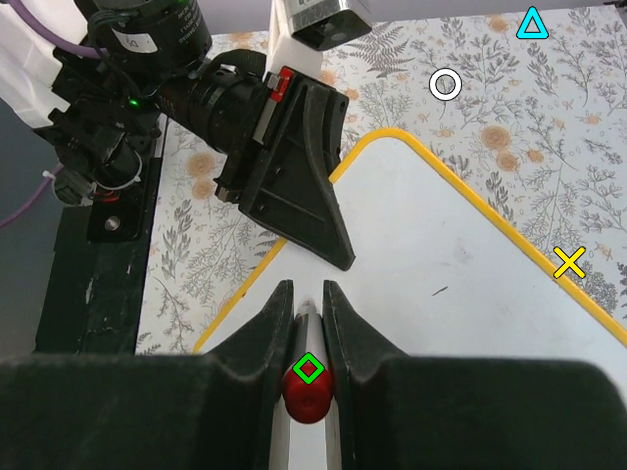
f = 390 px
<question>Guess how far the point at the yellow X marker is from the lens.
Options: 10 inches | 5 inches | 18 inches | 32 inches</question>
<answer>18 inches</answer>
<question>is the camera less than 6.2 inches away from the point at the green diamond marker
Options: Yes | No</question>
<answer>Yes</answer>
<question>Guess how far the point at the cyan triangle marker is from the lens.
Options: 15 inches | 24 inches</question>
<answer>24 inches</answer>
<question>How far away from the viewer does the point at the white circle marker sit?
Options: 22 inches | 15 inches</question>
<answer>22 inches</answer>
